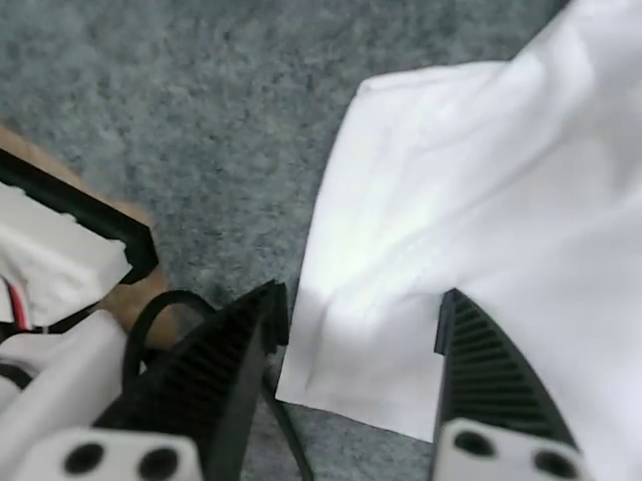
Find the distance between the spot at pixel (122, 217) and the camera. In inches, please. 4.8 inches from the camera.
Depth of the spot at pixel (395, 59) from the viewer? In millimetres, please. 90 millimetres or so.
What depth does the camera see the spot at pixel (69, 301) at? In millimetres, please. Its depth is about 119 millimetres.
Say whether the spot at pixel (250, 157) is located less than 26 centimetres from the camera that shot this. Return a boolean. True
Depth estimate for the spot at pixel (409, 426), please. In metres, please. Estimated at 0.144 metres.
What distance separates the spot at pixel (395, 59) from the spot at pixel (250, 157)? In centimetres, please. That's roughly 3.9 centimetres.
